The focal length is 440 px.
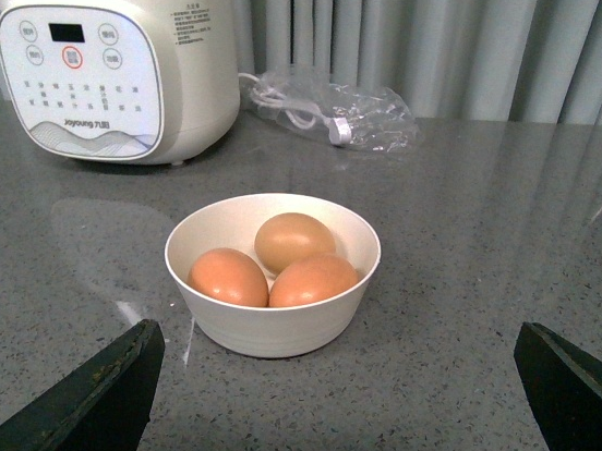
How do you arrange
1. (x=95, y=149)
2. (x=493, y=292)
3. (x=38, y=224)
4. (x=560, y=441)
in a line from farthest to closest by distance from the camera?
(x=95, y=149) > (x=38, y=224) > (x=493, y=292) > (x=560, y=441)

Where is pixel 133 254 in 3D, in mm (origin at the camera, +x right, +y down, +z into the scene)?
(-122, 21, 314)

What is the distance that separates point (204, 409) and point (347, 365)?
76 mm

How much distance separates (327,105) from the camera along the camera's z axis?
543 mm

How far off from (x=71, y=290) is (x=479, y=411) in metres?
0.249

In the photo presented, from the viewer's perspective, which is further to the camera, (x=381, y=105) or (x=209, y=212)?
(x=381, y=105)

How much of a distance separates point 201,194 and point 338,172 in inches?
5.70

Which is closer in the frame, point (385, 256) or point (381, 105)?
point (385, 256)

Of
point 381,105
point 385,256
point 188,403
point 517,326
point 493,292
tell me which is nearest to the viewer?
point 188,403

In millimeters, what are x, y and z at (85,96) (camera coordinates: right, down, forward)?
(-191, -115, 384)

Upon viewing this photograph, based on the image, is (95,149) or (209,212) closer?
(209,212)

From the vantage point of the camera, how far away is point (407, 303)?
27.4cm

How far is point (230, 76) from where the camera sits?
1.583 ft

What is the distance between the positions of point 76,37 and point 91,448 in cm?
38.0

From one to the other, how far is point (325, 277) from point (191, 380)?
0.283ft

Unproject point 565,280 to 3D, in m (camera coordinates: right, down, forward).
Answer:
(0.183, 0.038, 0.299)

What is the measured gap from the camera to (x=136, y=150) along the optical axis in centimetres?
40.5

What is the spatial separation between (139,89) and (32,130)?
0.407ft

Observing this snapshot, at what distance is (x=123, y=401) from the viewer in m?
0.080

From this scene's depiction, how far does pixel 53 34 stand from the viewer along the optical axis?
1.187 feet

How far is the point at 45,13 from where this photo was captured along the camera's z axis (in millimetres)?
355

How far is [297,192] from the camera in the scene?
41.3cm

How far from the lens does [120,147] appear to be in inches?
15.93
